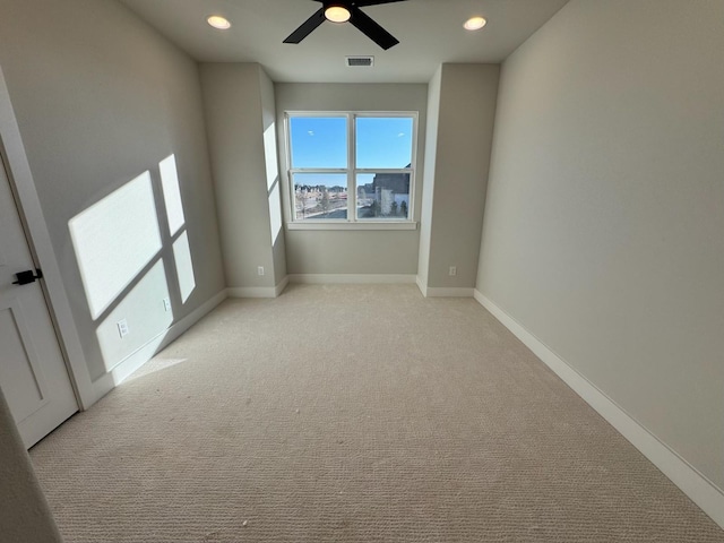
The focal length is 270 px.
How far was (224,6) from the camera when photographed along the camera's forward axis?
1992 mm

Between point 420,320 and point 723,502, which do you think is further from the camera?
point 420,320

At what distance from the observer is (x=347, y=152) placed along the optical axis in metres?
3.62

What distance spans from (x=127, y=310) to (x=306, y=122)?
2.91m

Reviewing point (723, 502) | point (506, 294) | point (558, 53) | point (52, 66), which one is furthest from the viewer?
point (506, 294)

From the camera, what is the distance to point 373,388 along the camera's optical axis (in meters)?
1.86

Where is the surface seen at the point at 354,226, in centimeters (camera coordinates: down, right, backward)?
(-64, -10, -382)

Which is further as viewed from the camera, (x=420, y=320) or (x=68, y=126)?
(x=420, y=320)

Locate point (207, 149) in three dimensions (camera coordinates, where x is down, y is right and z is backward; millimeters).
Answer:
(-1374, -1745, -3033)

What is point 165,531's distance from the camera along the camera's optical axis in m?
1.07

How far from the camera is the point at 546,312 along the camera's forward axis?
217 centimetres

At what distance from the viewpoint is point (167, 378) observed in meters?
1.97

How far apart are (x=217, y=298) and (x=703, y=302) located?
3.85 meters

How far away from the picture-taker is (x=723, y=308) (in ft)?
3.62

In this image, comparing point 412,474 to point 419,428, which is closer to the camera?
point 412,474

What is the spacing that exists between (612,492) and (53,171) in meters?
3.30

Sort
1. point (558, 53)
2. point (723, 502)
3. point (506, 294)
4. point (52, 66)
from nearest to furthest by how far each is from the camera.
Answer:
point (723, 502) < point (52, 66) < point (558, 53) < point (506, 294)

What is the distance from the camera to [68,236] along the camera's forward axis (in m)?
1.61

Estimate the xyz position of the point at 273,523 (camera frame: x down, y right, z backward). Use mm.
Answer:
(1029, -363, -1098)

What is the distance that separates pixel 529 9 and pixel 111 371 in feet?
13.2

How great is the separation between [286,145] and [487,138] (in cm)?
248

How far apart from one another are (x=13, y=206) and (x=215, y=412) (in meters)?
1.50

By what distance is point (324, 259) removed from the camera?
13.0 ft
